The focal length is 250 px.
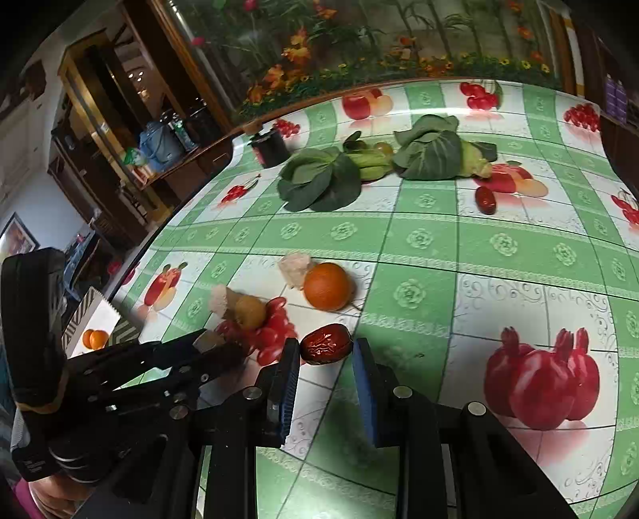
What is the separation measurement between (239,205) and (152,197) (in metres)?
2.04

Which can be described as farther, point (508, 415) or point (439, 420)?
point (508, 415)

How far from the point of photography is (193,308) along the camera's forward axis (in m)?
0.23

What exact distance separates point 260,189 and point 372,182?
0.18 metres

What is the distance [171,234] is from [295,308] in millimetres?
350

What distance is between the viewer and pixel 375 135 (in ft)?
1.11

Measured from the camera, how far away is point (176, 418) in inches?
2.42

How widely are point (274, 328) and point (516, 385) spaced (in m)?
0.17

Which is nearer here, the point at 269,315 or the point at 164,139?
the point at 269,315

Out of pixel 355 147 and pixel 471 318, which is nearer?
pixel 471 318

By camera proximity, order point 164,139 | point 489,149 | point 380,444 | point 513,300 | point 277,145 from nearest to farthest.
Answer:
point 380,444, point 513,300, point 489,149, point 277,145, point 164,139

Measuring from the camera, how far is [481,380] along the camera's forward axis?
106 mm

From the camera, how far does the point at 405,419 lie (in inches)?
2.63

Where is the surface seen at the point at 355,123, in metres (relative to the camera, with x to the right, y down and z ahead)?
(0.059, -0.279, 0.361)

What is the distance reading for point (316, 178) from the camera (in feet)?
0.81

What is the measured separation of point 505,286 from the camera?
130mm

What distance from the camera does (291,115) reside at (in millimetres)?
410

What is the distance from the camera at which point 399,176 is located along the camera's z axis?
245 millimetres

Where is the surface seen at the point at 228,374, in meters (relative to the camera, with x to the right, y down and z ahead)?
(-0.069, 0.067, 0.166)

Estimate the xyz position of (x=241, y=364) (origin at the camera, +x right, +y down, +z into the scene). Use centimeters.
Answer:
(-5.8, 5.9, 16.7)

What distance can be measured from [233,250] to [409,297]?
0.20 metres

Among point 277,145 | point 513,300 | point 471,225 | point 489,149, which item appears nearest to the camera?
point 513,300

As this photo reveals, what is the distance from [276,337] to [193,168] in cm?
149.8
